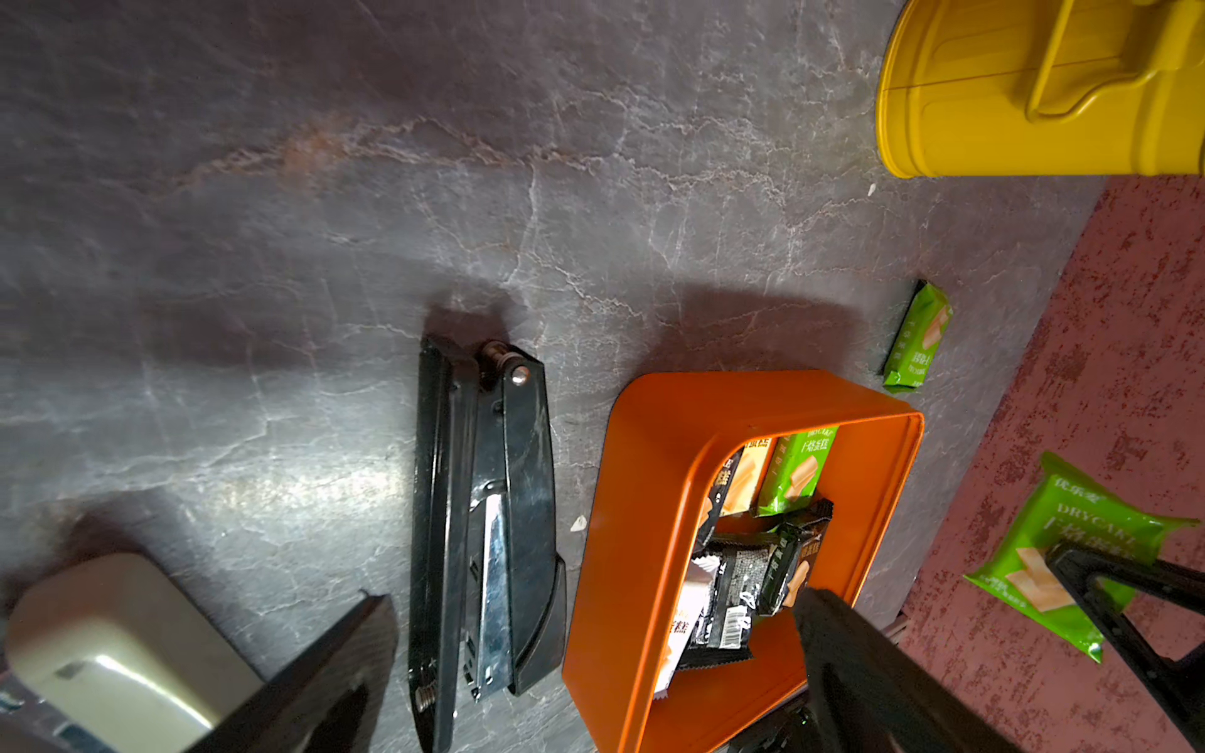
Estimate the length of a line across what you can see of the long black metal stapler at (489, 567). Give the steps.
Real size: about 13.8 cm
Opposite edges: (485, 697), (497, 341)
Size in pixels = sqrt((497 - 485)^2 + (697 - 341)^2) = 356 px
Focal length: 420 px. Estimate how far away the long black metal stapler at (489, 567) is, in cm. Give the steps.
Distance = focal length * real size / size in pixels = 420 * 13.8 / 356 = 16.3 cm
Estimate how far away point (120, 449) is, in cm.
10.9
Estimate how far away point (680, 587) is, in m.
0.159
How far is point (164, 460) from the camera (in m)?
0.114
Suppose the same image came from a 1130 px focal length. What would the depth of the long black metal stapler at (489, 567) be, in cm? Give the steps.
Distance = focal length * real size / size in pixels = 1130 * 13.8 / 356 = 43.8 cm
